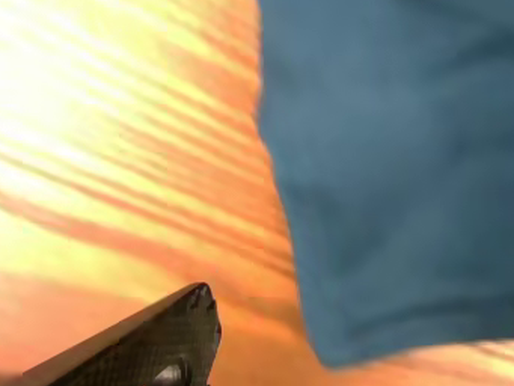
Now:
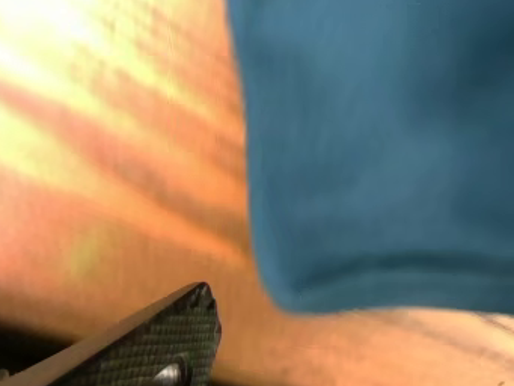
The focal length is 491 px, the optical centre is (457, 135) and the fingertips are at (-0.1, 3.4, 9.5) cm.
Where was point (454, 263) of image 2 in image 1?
[447, 309]
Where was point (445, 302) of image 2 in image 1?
[446, 340]
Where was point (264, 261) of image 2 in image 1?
[312, 334]
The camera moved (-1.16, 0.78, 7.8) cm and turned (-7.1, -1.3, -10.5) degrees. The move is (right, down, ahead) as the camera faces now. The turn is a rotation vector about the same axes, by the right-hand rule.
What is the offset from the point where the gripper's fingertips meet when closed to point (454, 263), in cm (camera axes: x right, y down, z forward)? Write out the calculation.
In image 1: (447, 309)
Lens distortion: small
Without the rotation = (447, 309) rotated by (7.1, 1.3, 10.5) degrees = (433, 240)
Shift in y = 240 − 263 = -23 px
Pixels from centre = 240 − 135 = 105 px
Depth = (focal length × move down − pixels from centre × move ahead) ÷ shift = (491 × 0.78 − 105 × 7.8) ÷ (-23) = (382.98 − 819) ÷ (-23) = -436.02 ÷ (-23) = 19.0 cm
Right of the camera = (x − centre x) × depth ÷ focal length = (454 − 457) × 19.0 ÷ 491 = -0.1 cm
Down from the camera = (y − centre y) × depth ÷ focal length = (263 − 135) × 19.0 ÷ 491 = 5.0 cm
Offset = (right, down, depth) − fingertips = (-0.1, 5.0, 19.0) − (-0.1, 3.4, 9.5) = (0.0, 1.6, 9.5) cm
Is that point where the fingertips would close? no
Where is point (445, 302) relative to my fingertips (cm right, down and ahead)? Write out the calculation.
In image 1: (446, 340)
Lens distortion: small
Without the rotation = (446, 340) rotated by (7.1, 1.3, 10.5) degrees = (427, 268)
Shift in y = 268 − 302 = -34 px
Pixels from centre = 268 − 135 = 133 px
Depth = (focal length × move down − pixels from centre × move ahead) ÷ shift = (491 × 0.78 − 133 × 7.8) ÷ (-34) = (382.98 − 1037.4) ÷ (-34) = -654.42 ÷ (-34) = 19.2 cm
Right of the camera = (x − centre x) × depth ÷ focal length = (445 − 457) × 19.2 ÷ 491 = -0.5 cm
Down from the camera = (y − centre y) × depth ÷ focal length = (302 − 135) × 19.2 ÷ 491 = 6.5 cm
Offset = (right, down, depth) − fingertips = (-0.5, 6.5, 19.2) − (-0.1, 3.4, 9.5) = (-0.4, 3.1, 9.7) cm
Is that point where the fingertips would close? no
